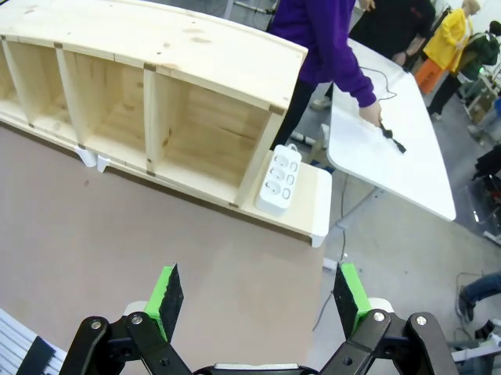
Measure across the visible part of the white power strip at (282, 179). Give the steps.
Physical span ≈ 7.1 cm
Edge pixels: (266, 173), (295, 184)
Apparent span = √((295 - 266)² + (184 - 173)²) = 31 px
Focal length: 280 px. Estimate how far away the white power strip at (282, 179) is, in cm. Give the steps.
Depth = focal length · physical span / apparent span = 280 · 7.1 / 31 = 64.1 cm
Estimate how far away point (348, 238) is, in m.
1.85
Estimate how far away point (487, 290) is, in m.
1.54
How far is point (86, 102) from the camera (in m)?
0.51
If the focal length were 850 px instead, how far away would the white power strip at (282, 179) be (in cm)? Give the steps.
Depth = focal length · physical span / apparent span = 850 · 7.1 / 31 = 194.7 cm
